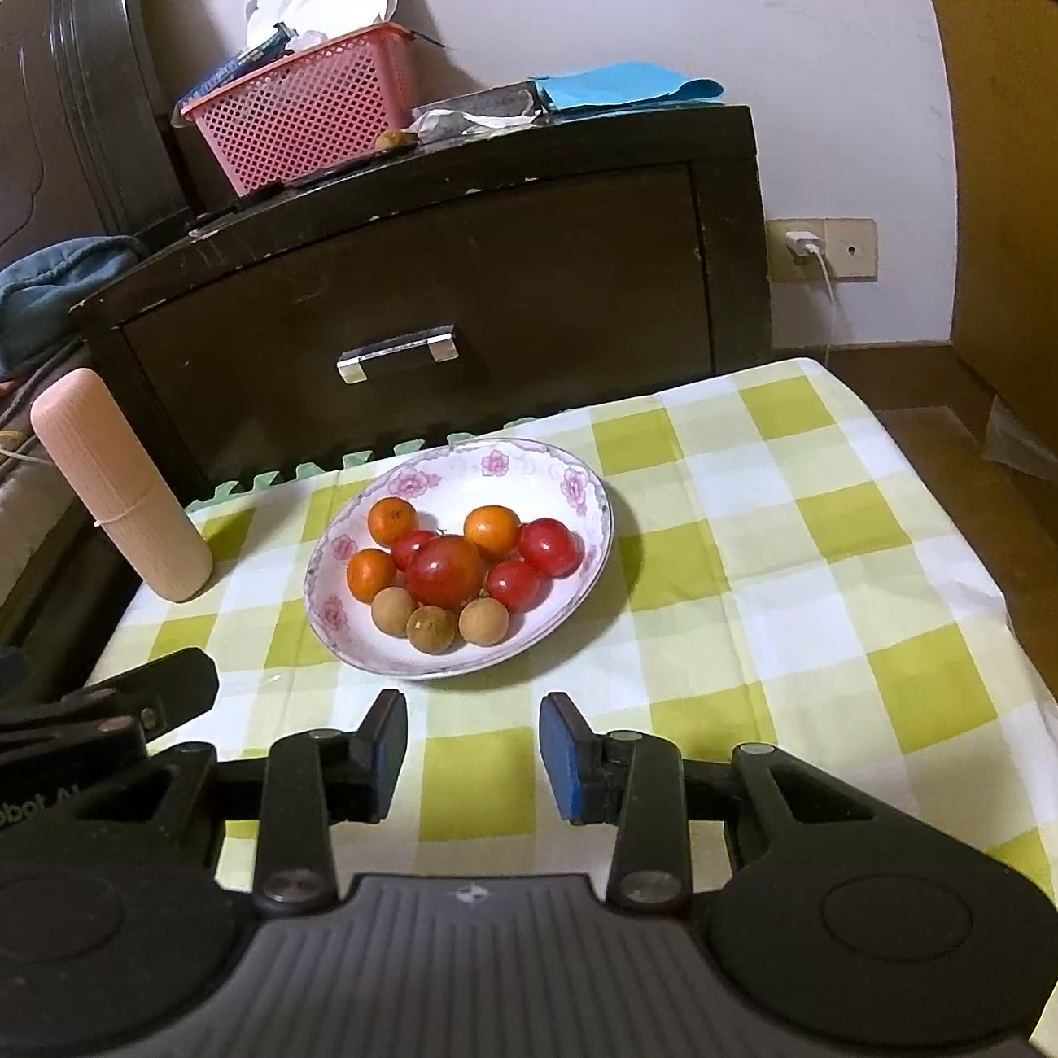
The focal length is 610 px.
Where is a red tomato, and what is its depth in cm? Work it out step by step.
Location: (548, 548)
Opposite edges: (525, 524), (572, 571)
Apparent size = sqrt((572 - 525)^2 + (571 - 524)^2) = 66 px
Real size ≈ 3.6 cm
Depth = focal length * real size / apparent size = 610 * 3.6 / 66 = 33.3 cm
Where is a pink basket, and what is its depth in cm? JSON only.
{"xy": [309, 111], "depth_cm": 47.2}
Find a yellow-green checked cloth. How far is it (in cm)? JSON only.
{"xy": [789, 592], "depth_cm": 28.2}
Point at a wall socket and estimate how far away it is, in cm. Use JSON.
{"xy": [852, 240], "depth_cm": 61.5}
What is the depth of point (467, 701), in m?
0.303
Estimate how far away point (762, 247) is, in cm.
33.0
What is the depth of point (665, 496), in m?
0.356
